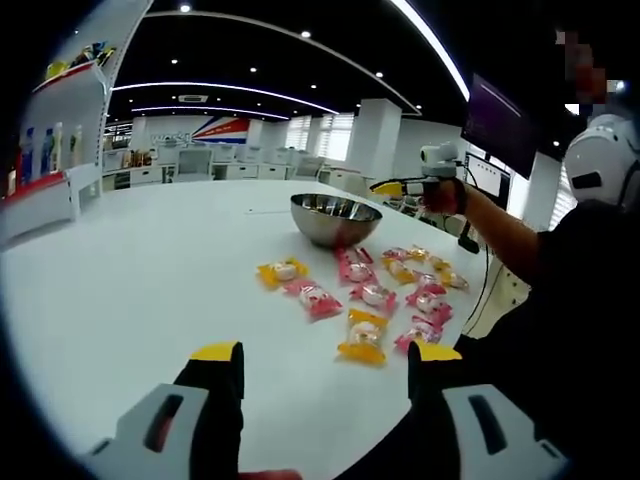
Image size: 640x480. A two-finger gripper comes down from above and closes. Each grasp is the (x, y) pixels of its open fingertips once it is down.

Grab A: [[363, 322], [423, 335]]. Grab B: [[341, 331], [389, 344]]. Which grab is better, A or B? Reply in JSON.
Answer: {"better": "B", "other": "finger_hits_object"}

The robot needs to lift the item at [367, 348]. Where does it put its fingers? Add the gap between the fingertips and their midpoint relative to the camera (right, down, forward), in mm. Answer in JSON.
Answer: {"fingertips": [[340, 330], [391, 344]], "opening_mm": 64, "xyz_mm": [46, 110, 226]}

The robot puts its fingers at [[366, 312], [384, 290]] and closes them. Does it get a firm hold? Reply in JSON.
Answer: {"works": true}

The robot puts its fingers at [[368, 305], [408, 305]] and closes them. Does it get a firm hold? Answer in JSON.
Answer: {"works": false, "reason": "slips"}

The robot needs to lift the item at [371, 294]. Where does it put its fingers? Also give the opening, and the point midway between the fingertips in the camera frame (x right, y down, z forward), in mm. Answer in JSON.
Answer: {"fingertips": [[348, 289], [395, 310]], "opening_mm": 77, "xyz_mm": [66, 83, 297]}

